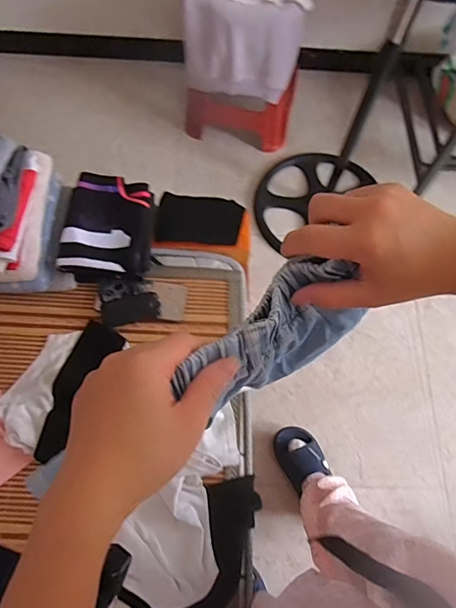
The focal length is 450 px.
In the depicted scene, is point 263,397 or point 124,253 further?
point 263,397

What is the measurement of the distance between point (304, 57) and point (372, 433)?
59.93 inches

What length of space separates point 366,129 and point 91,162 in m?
1.065

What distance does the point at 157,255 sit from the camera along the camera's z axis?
93.3cm

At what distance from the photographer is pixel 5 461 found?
0.740 meters

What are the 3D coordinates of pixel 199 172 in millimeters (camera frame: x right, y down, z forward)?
(-103, -472, 1647)

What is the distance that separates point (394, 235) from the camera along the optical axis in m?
0.285

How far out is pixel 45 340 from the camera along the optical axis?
840mm

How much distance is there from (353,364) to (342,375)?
0.055 meters

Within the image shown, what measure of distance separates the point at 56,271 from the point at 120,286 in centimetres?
12.2

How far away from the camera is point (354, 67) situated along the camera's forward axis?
1895mm

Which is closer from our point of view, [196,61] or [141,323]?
[141,323]

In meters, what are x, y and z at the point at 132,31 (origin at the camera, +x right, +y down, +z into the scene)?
(-0.410, -1.160, 1.974)

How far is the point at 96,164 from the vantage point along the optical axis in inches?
62.28

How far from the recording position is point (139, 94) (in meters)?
1.847

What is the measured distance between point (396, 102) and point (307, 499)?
4.778 ft

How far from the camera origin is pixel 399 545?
19.58 inches

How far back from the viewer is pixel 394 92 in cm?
172.5

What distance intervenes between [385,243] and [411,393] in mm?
1194

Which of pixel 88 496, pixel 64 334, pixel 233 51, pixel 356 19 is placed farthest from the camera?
pixel 356 19

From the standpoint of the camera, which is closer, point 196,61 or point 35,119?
point 196,61

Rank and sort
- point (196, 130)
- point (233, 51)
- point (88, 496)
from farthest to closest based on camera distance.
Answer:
1. point (196, 130)
2. point (233, 51)
3. point (88, 496)

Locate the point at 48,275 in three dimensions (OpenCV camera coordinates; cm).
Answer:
(-33.9, -5.4, 84.8)
